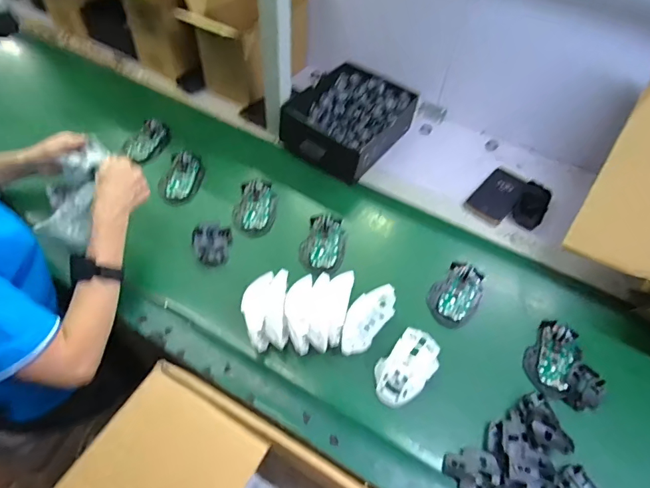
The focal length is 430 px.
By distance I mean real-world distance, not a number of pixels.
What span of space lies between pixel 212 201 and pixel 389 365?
0.422 metres

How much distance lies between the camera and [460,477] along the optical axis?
1.725ft

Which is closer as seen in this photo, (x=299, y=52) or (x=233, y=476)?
(x=233, y=476)

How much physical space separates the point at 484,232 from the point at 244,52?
22.47 inches

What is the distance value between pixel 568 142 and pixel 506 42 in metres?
0.236

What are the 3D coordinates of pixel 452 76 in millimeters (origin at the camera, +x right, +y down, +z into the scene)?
(271, -356, 911)

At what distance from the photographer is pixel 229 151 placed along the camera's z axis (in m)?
0.834

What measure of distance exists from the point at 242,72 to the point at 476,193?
1.715ft

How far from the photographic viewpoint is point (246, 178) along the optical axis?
795 millimetres

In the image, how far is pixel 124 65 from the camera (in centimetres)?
100.4

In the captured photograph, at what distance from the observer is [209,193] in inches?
30.69

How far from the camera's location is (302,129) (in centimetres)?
78.5

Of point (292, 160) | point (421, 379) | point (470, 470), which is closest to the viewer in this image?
point (470, 470)

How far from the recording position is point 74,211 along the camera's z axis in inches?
24.78

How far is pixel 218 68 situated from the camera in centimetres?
88.7

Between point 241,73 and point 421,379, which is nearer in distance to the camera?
point 421,379

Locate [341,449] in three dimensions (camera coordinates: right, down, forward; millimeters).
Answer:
(22, 262, 545)

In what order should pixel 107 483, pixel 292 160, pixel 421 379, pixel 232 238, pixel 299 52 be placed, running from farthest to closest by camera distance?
1. pixel 299 52
2. pixel 292 160
3. pixel 232 238
4. pixel 421 379
5. pixel 107 483

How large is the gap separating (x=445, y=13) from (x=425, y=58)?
0.330 feet

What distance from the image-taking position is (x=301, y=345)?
59.1 centimetres

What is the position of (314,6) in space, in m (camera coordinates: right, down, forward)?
(-0.023, -0.540, 0.974)

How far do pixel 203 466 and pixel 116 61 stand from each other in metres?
0.930

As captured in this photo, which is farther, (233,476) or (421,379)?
(421,379)
